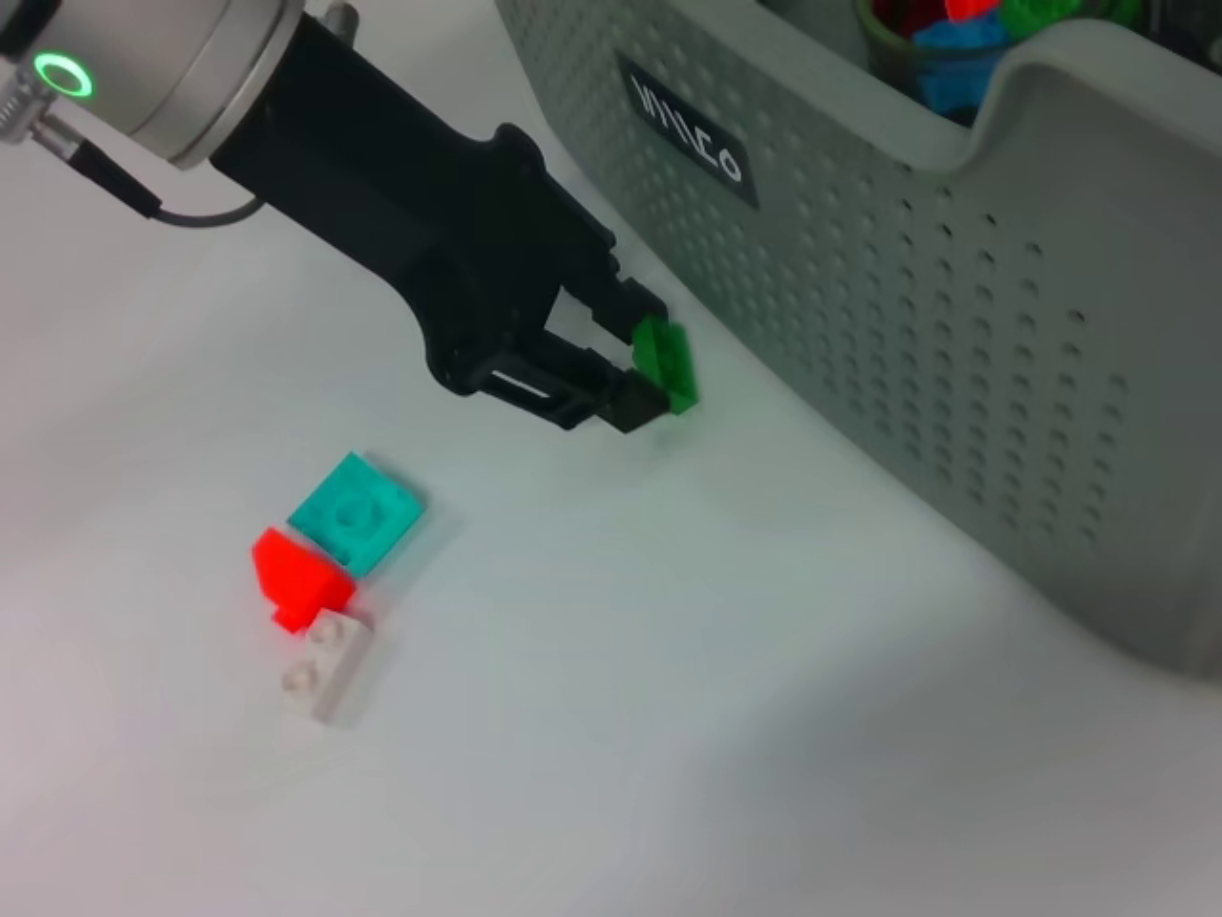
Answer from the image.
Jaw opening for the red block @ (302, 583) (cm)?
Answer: 2.9 cm
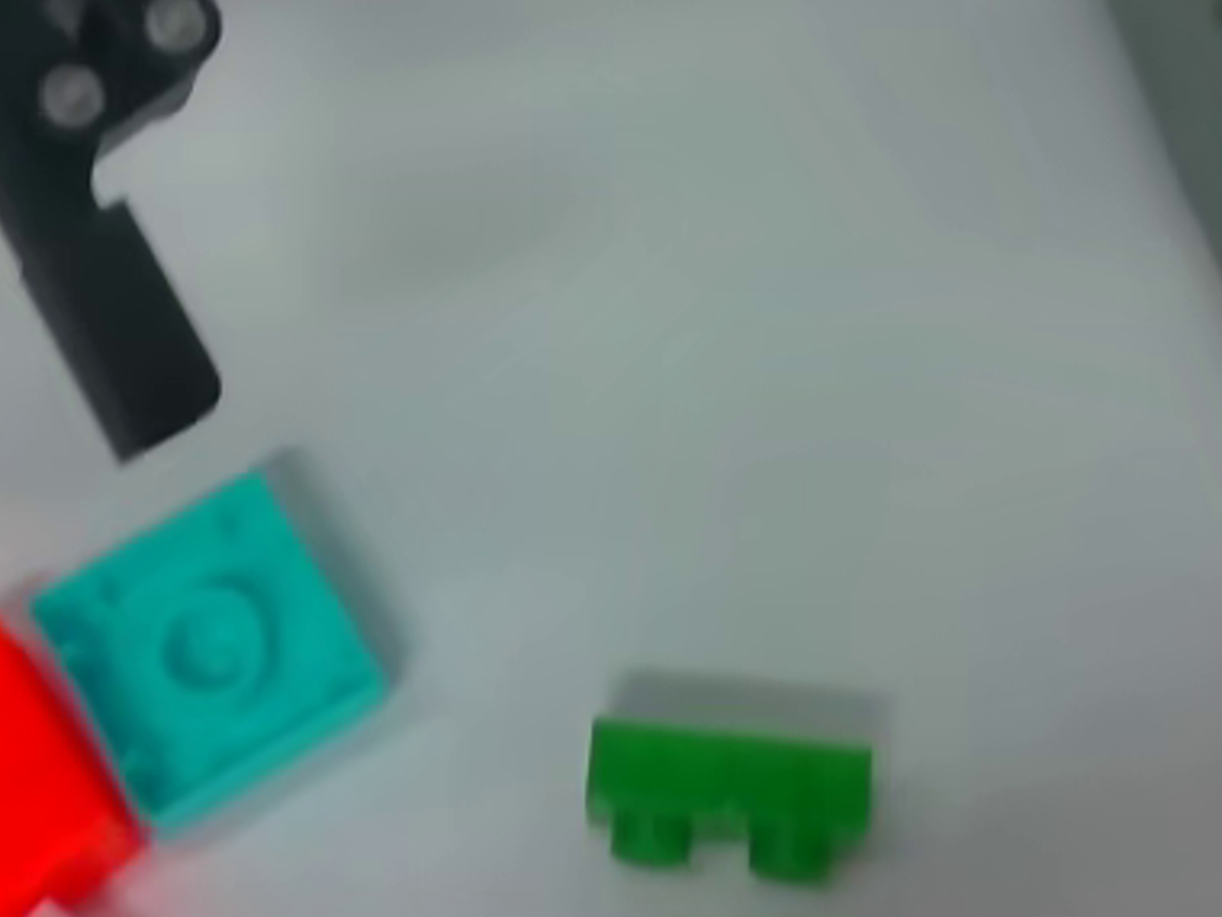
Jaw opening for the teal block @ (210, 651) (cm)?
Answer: 3.2 cm
